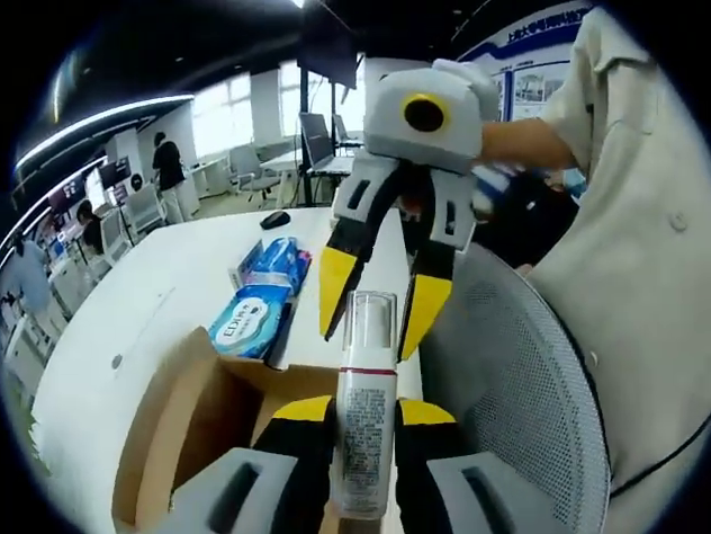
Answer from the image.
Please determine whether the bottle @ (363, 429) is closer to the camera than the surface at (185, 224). Yes.
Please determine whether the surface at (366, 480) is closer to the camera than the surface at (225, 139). Yes.
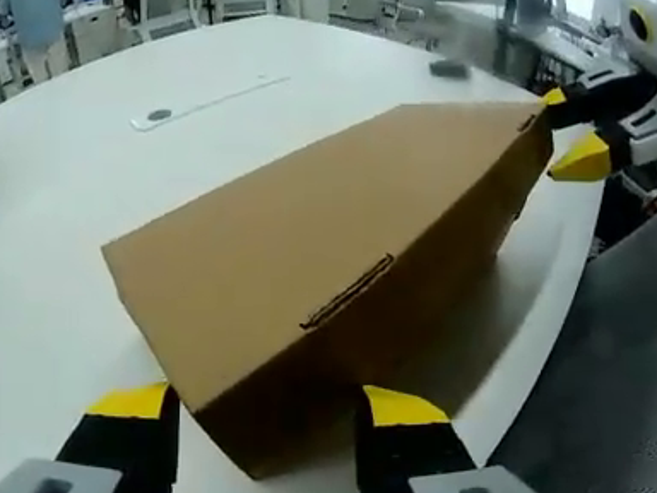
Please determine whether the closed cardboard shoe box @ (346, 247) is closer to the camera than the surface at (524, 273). Yes.
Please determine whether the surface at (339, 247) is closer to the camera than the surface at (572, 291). Yes.
